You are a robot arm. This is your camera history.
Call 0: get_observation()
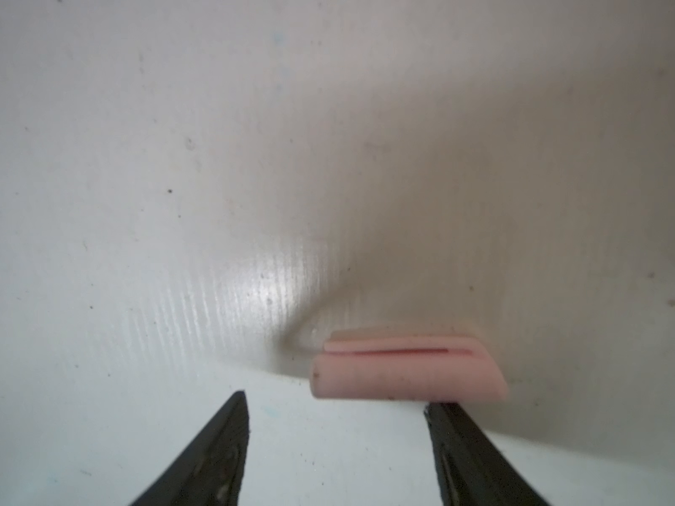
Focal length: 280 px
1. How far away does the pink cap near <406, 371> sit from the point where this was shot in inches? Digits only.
3.4
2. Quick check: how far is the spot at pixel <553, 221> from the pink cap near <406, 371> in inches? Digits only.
2.2
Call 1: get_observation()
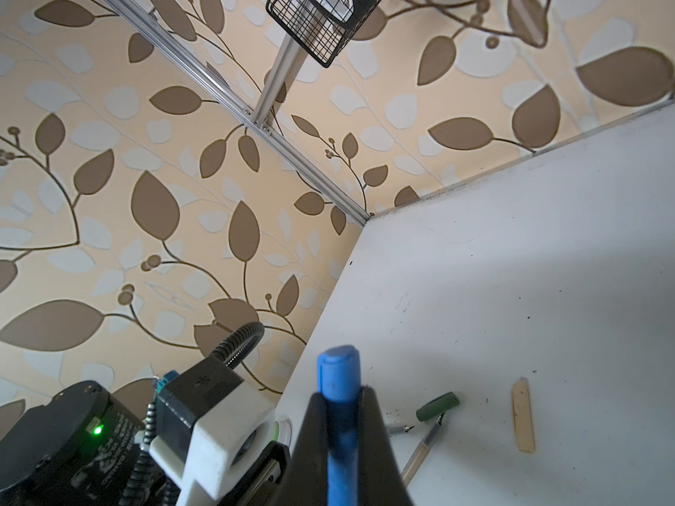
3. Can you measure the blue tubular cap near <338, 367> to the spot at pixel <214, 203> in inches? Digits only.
29.2
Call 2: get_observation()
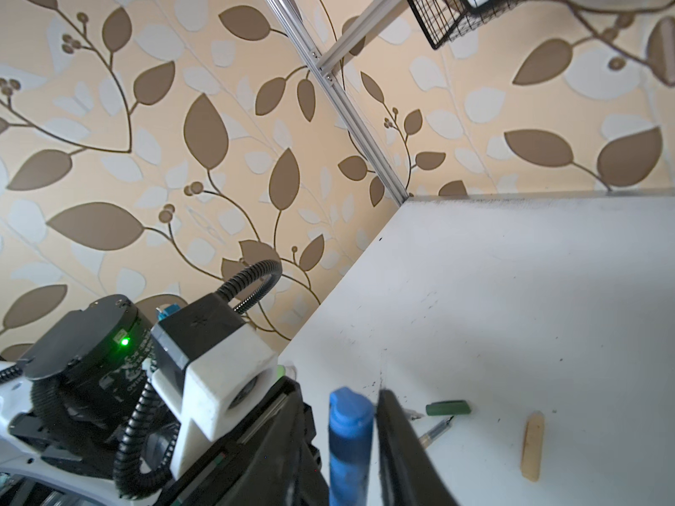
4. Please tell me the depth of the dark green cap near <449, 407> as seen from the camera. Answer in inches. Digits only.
14.7
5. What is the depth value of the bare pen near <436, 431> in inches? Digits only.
14.5
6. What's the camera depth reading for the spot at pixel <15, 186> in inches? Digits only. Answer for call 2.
21.0
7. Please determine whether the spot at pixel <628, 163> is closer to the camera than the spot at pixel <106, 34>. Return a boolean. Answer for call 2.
true
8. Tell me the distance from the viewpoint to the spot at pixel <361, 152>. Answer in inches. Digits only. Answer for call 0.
3.0
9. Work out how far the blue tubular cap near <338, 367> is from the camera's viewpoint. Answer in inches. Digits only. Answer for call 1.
3.4
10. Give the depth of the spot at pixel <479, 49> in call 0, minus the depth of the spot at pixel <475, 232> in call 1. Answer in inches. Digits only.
-16.1
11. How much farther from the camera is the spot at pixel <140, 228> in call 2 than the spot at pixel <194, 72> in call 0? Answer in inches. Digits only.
21.7
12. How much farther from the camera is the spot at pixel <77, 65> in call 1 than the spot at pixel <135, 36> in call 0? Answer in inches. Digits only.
21.6
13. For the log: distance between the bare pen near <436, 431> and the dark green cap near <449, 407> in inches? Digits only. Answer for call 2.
1.3
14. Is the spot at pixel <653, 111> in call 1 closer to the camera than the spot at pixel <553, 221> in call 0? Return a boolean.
false
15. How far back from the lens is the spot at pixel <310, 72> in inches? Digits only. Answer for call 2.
29.5
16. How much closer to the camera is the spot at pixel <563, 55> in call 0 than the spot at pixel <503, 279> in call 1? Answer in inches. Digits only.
12.6
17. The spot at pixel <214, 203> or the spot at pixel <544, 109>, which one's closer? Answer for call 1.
spot at pixel <544, 109>
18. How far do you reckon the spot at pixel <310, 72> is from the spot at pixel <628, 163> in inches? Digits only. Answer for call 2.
27.2
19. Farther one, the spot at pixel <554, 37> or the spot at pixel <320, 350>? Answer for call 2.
spot at pixel <320, 350>
